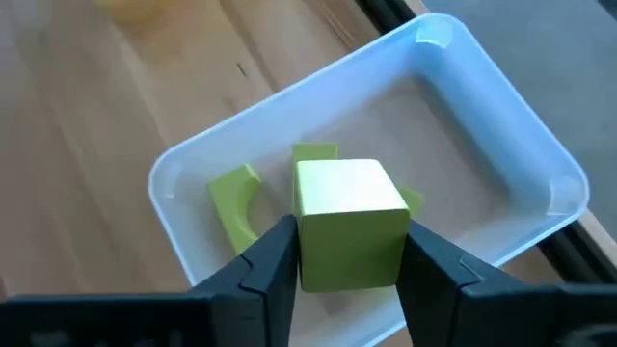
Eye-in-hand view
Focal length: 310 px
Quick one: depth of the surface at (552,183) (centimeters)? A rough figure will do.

17 cm

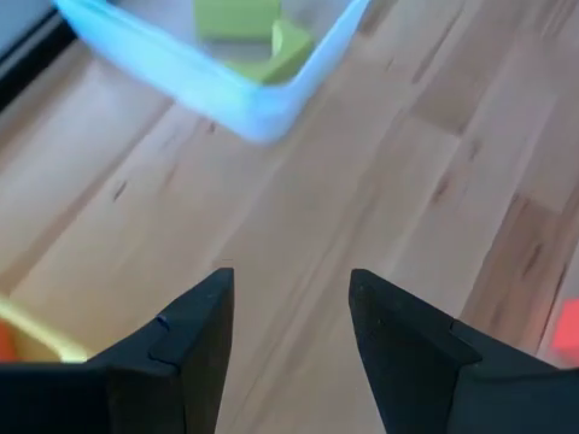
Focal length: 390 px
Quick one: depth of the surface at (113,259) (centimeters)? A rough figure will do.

22 cm

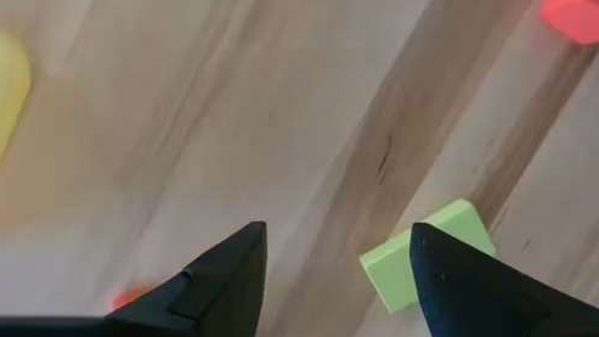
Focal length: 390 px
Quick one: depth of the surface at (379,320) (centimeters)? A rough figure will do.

20 cm

